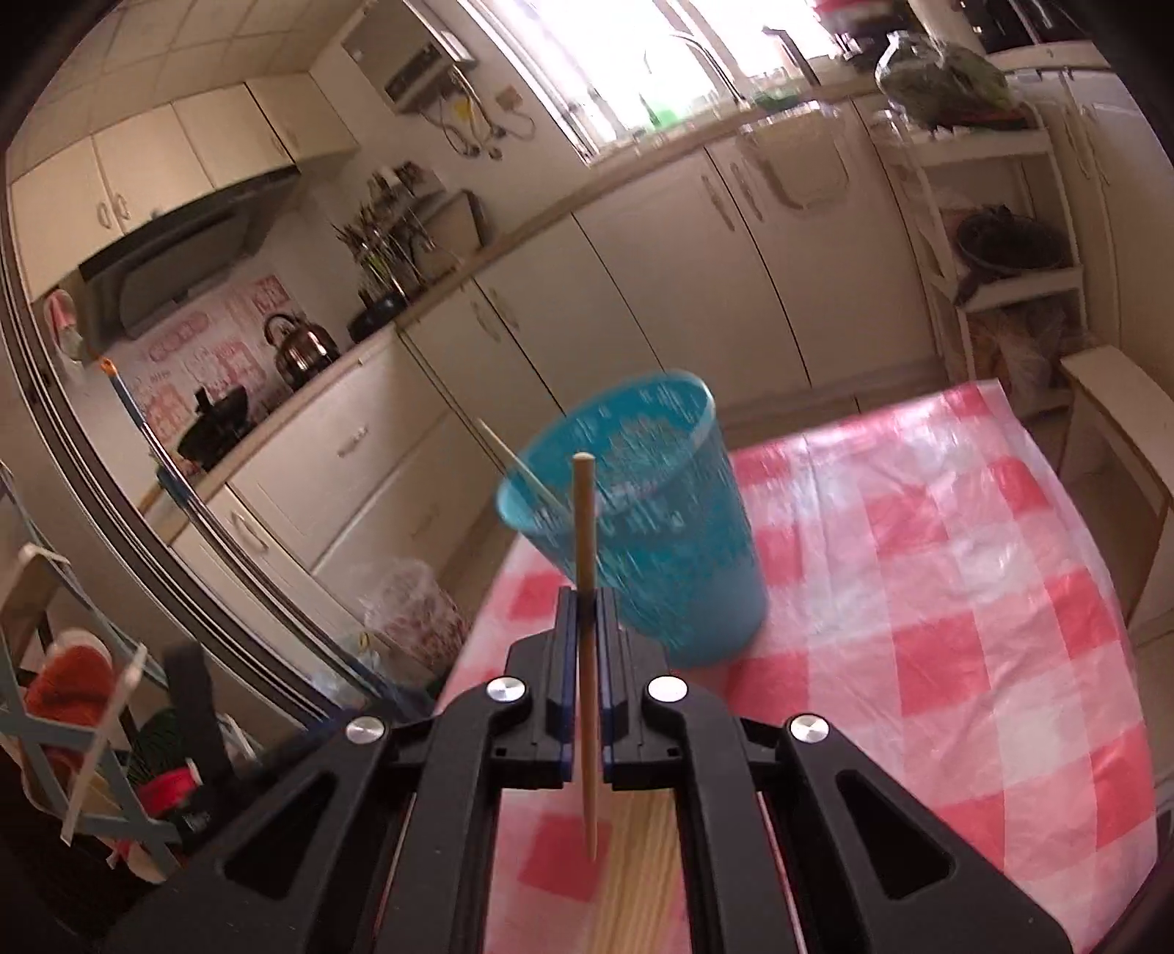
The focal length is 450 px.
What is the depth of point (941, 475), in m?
0.264
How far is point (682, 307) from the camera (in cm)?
105.0
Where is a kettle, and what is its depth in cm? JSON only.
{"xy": [307, 349], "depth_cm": 130.5}
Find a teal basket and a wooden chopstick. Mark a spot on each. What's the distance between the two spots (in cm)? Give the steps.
Teal basket: pixel (679, 558), depth ≈ 22.1 cm
Wooden chopstick: pixel (580, 465), depth ≈ 10.9 cm
Gap across the image ≈ 6.2 cm
Depth gap = 22.1 - 10.9 = 11.2 cm
Distance = √(gap across the image² + depth gap²) = √(6.2² + 11.2²) = 12.8 cm
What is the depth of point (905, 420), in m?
0.321
